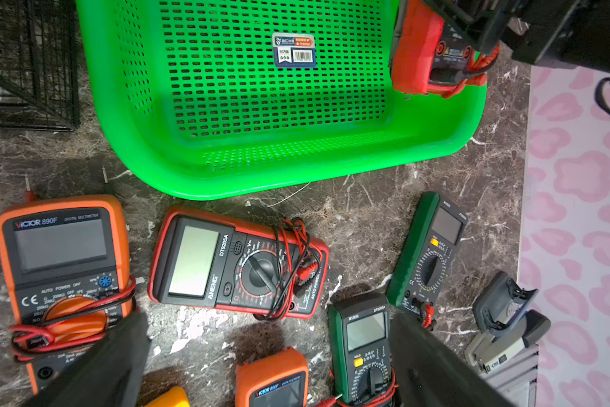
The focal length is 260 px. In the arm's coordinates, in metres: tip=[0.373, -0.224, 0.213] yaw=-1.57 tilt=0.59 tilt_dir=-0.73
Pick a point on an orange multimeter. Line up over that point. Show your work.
Orange multimeter: pixel (273, 379)
Going straight down, the gripper lands at: (199, 232)
Gap right in the picture ≈ 0.070 m
Gap up in the picture ≈ -0.148 m
Picture right, in the arm's axes = (cos(yaw), sin(yaw)) = (cos(-1.57), sin(-1.57)) = (0.001, -1.000)
Picture up, in the arm's axes = (-sin(yaw), cos(yaw)) = (1.000, 0.001)
Move = gap right · picture right + gap up · picture up = 0.070 · (0.001, -1.000) + (-0.148) · (1.000, 0.001) = (-0.148, -0.070) m
Target = tip + move = (0.373, -0.224) + (-0.148, -0.070) = (0.225, -0.294) m
Distance to move = √((-0.148)² + (-0.070)²) = 0.164 m
Already lined up (within 0.02 m)? 0.164 ≥ 0.02, so no
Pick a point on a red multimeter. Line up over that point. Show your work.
Red multimeter: pixel (220, 266)
Going straight down, the gripper lands at: (199, 232)
Gap right in the picture ≈ 0.018 m
Gap up in the picture ≈ -0.033 m
Picture right, in the arm's axes = (cos(yaw), sin(yaw)) = (cos(-1.57), sin(-1.57)) = (0.001, -1.000)
Picture up, in the arm's axes = (-sin(yaw), cos(yaw)) = (1.000, 0.001)
Move = gap right · picture right + gap up · picture up = 0.018 · (0.001, -1.000) + (-0.033) · (1.000, 0.001) = (-0.033, -0.018) m
Target = tip + move = (0.373, -0.224) + (-0.033, -0.018) = (0.340, -0.242) m
Distance to move = √((-0.033)² + (-0.018)²) = 0.038 m
Already lined up (within 0.02 m)? 0.038 ≥ 0.02, so no
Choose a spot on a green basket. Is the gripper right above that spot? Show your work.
Green basket: pixel (220, 125)
Going straight down, the gripper lands at: (199, 232)
Gap right in the picture ≈ 0.024 m
Gap up in the picture ≈ 0.099 m
Picture right, in the arm's axes = (cos(yaw), sin(yaw)) = (cos(-1.57), sin(-1.57)) = (0.001, -1.000)
Picture up, in the arm's axes = (-sin(yaw), cos(yaw)) = (1.000, 0.001)
Move = gap right · picture right + gap up · picture up = 0.024 · (0.001, -1.000) + 0.099 · (1.000, 0.001) = (0.099, -0.024) m
Target = tip + move = (0.373, -0.224) + (0.099, -0.024) = (0.472, -0.248) m
Distance to move = √(0.099² + (-0.024)²) = 0.102 m
Lined up (within 0.02 m)? 0.102 ≥ 0.02, so no
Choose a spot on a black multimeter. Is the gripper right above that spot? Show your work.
Black multimeter: pixel (357, 315)
Going straight down, the gripper lands at: (199, 232)
Gap right in the picture ≈ 0.196 m
Gap up in the picture ≈ -0.120 m
Picture right, in the arm's axes = (cos(yaw), sin(yaw)) = (cos(-1.57), sin(-1.57)) = (0.001, -1.000)
Picture up, in the arm's axes = (-sin(yaw), cos(yaw)) = (1.000, 0.001)
Move = gap right · picture right + gap up · picture up = 0.196 · (0.001, -1.000) + (-0.120) · (1.000, 0.001) = (-0.120, -0.196) m
Target = tip + move = (0.373, -0.224) + (-0.120, -0.196) = (0.253, -0.420) m
Distance to move = √((-0.120)² + (-0.196)²) = 0.230 m
Lined up (within 0.02 m)? 0.230 ≥ 0.02, so no
